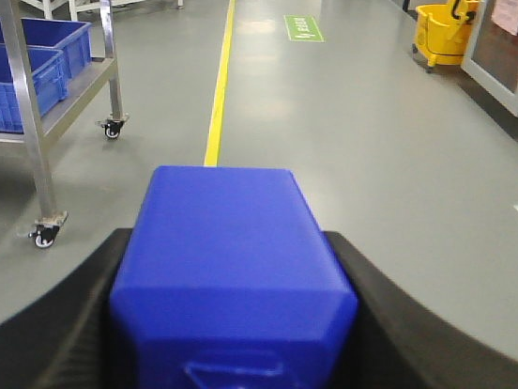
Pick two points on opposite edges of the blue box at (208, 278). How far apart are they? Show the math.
Real size ≈ 4.5 cm
Opposite edges: (116, 278), (345, 278)
Size in pixels = 345 - 116 = 229 px
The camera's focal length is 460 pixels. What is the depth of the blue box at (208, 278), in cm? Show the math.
Depth = focal length · real size / size in pixels = 460 · 4.5 / 229 = 9.0 cm
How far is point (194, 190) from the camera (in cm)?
13.8
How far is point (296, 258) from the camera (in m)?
0.100
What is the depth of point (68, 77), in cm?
170.4
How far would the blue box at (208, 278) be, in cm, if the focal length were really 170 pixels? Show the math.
Depth = focal length · real size / size in pixels = 170 · 4.5 / 229 = 3.3 cm
